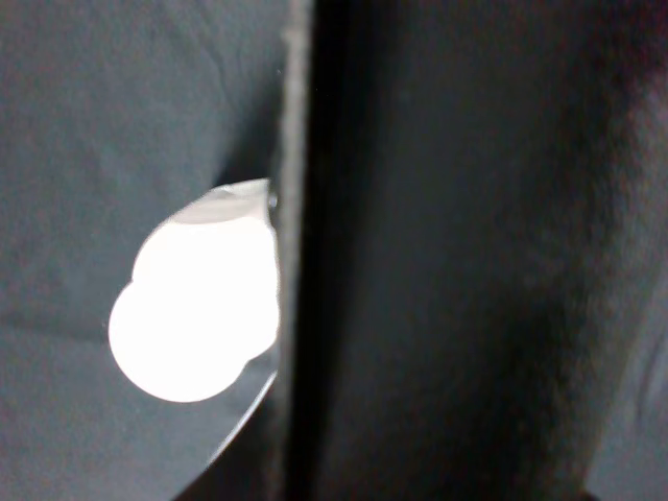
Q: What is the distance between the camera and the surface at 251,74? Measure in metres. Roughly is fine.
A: 0.31
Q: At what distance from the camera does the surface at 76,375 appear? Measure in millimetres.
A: 357
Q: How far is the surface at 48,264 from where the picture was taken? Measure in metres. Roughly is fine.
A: 0.34
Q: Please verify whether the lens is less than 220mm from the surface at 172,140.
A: No.
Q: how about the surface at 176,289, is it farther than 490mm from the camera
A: No.
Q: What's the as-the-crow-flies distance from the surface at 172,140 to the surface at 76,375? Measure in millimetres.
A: 146
